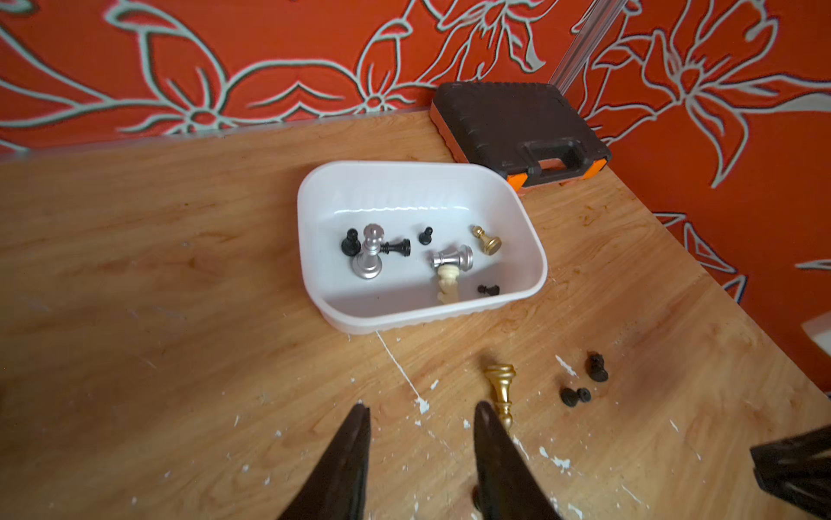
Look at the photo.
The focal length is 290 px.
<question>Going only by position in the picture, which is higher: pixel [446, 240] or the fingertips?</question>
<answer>Pixel [446, 240]</answer>
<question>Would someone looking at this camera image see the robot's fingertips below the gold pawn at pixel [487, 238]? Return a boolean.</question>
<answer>True</answer>
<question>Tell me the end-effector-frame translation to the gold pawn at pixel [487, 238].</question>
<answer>8.5 centimetres to the right; 6.4 centimetres down; 27.3 centimetres forward</answer>
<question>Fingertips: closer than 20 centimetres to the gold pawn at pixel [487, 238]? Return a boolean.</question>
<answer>False</answer>
